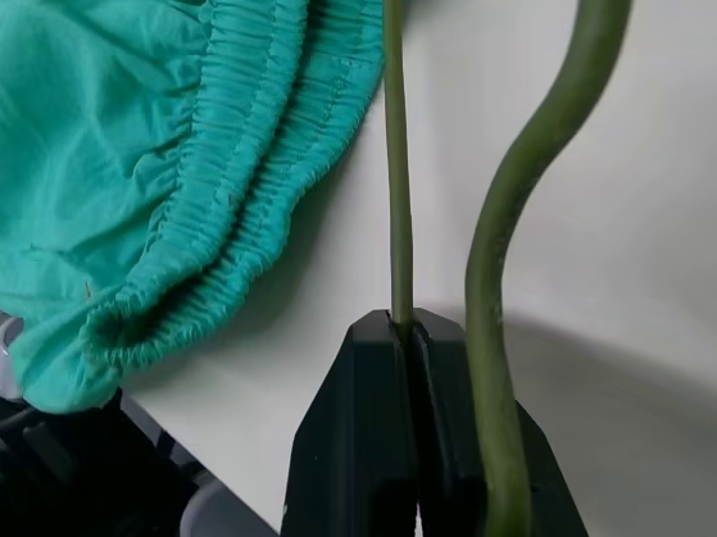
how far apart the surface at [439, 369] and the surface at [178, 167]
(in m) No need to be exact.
Estimated: 0.08 metres.
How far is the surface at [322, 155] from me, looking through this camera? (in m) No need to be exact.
It's roughly 0.11 metres from the lens.
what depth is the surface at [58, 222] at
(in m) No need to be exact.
Estimated at 0.13 metres.
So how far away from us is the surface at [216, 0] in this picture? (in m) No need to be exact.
The camera is 0.12 metres from the surface at [216, 0].
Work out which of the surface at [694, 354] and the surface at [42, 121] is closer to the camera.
The surface at [694, 354] sits closer.
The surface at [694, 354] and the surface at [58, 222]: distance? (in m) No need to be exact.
Close to 0.15 metres.
